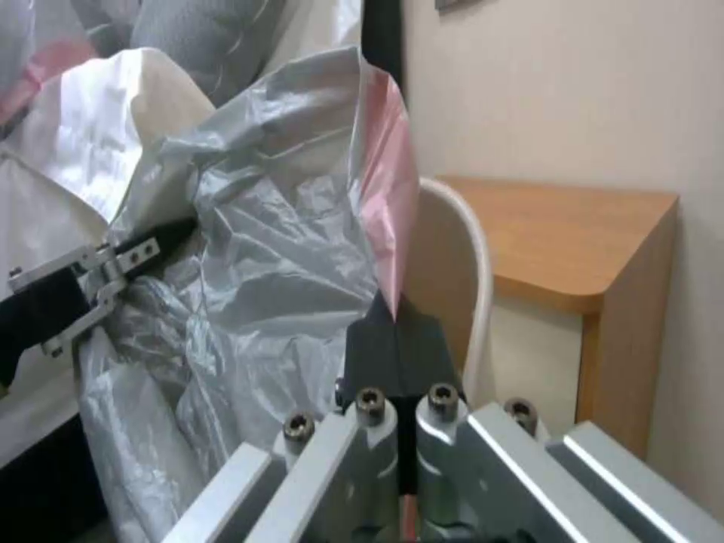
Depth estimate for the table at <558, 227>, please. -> 42.4 centimeters
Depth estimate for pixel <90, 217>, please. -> 39.2 centimeters
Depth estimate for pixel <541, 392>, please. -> 35.2 centimeters
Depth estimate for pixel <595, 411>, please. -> 32.8 centimeters
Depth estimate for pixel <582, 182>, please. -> 57.7 centimeters
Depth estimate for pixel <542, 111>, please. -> 59.9 centimeters
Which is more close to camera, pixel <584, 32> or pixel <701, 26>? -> pixel <701, 26>
